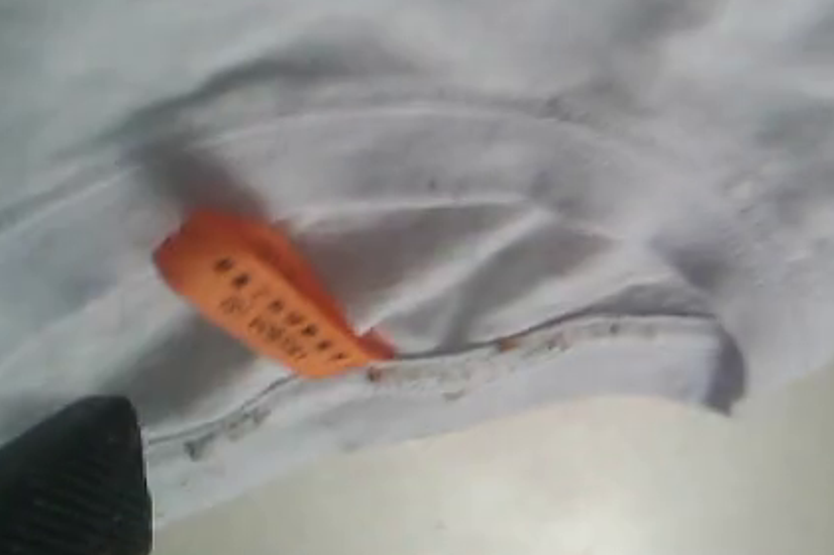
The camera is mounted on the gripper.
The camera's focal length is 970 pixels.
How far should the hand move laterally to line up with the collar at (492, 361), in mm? left by 8 mm
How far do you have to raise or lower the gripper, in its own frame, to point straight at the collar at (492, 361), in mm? down by 28 mm
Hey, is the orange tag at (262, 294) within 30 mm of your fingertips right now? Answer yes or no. no
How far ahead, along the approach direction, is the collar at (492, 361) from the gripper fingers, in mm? 75 mm
